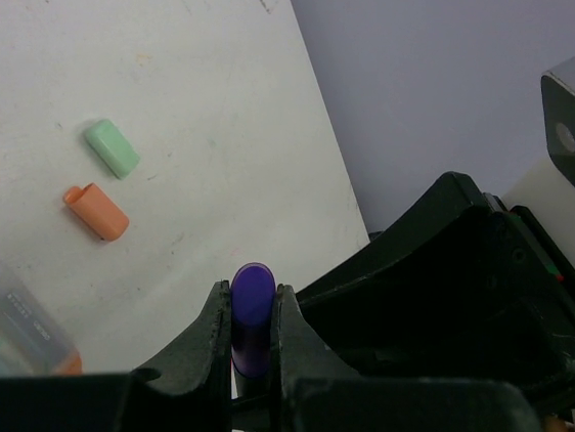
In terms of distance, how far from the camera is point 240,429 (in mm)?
152

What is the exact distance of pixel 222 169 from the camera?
41.9 centimetres

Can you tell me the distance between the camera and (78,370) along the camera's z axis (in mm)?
252

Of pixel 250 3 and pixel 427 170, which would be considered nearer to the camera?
pixel 250 3

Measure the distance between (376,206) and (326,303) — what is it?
613 mm

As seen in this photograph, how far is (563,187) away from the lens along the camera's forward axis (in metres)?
0.139

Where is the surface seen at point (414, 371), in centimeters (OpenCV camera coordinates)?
(4.3, 5.2, 13.3)

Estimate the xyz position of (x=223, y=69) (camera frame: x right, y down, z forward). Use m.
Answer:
(-0.072, -0.165, 0.450)

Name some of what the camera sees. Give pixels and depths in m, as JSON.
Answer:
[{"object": "purple cap", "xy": [253, 300], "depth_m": 0.128}, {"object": "loose green cap", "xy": [112, 147], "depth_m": 0.294}, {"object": "loose orange cap", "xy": [97, 211], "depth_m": 0.275}]

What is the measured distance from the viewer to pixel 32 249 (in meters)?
0.251

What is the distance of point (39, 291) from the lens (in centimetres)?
25.0

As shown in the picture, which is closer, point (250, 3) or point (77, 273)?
point (77, 273)

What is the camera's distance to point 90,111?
302 millimetres

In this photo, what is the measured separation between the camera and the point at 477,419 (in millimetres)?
32

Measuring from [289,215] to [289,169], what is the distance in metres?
0.064

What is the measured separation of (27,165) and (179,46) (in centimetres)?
20.4

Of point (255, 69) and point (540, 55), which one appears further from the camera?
point (540, 55)

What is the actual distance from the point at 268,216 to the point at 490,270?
347 millimetres
